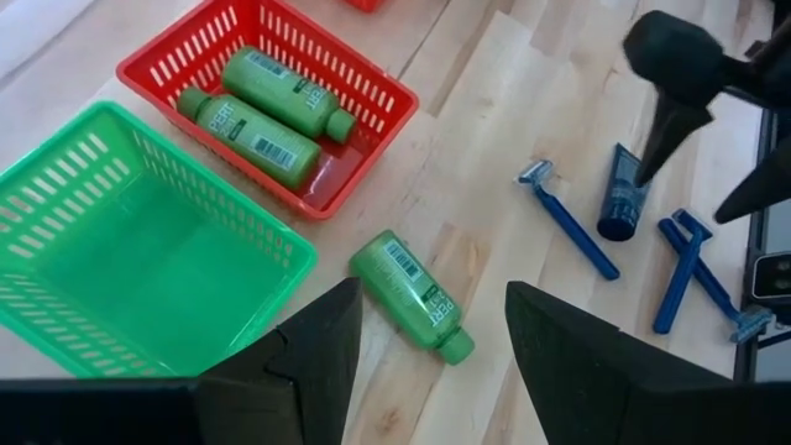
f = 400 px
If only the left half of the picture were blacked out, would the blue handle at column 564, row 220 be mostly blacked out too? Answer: No.
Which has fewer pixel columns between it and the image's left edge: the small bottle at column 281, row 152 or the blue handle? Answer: The small bottle.
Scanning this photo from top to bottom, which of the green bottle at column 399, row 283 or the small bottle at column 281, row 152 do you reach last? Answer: The green bottle.
